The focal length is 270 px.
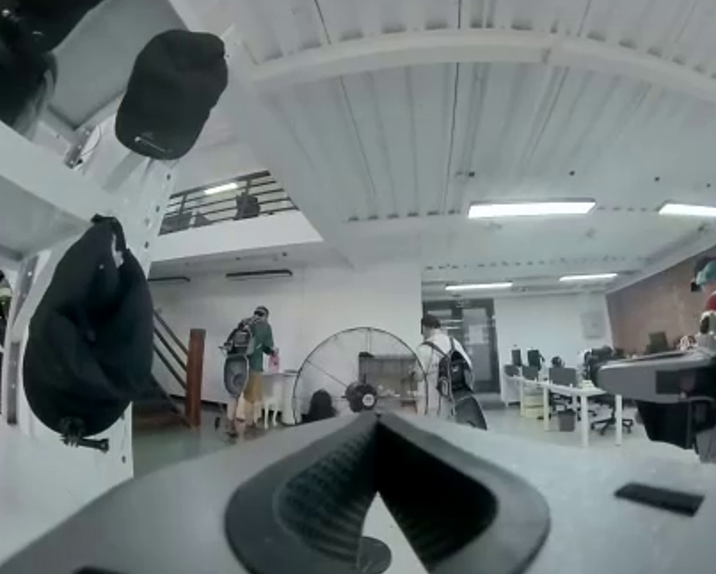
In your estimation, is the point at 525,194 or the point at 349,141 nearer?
the point at 349,141

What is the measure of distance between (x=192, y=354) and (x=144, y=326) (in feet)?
12.072

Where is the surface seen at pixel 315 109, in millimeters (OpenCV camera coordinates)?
(-312, -1250, 1661)

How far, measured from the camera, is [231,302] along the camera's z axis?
16.050 ft

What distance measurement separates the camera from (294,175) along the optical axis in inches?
79.72

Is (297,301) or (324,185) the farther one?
(297,301)

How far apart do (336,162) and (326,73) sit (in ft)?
3.304

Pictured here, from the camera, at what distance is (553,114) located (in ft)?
4.810

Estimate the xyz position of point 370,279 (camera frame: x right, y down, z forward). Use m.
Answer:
(0.204, -0.119, 4.385)

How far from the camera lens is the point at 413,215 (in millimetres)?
3064

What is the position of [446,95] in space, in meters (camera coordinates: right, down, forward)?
(0.579, -1.284, 1.483)

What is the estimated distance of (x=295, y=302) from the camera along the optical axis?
4.589 meters

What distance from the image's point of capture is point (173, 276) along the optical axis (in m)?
4.939

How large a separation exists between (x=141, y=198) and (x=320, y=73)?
1351mm

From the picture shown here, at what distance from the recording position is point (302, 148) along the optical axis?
6.693 ft

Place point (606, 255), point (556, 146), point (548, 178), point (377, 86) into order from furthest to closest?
point (606, 255) > point (548, 178) > point (556, 146) > point (377, 86)

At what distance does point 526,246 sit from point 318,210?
10.690 feet

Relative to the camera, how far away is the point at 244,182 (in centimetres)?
417.6

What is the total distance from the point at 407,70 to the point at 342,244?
223.7cm

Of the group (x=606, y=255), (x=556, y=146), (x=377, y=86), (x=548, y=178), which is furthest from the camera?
(x=606, y=255)

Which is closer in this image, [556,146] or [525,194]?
[556,146]

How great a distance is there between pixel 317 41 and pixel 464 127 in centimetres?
119.8

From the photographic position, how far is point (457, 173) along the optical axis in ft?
7.455
